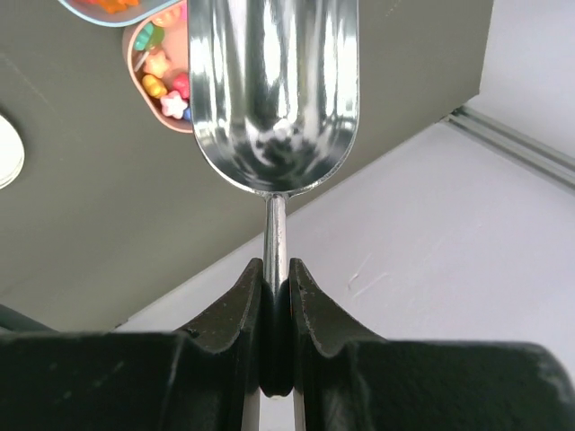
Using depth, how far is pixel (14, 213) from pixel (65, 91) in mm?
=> 130
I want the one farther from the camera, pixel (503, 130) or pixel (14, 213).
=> pixel (503, 130)
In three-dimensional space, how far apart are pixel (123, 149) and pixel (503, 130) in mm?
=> 559
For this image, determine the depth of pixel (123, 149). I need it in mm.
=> 341
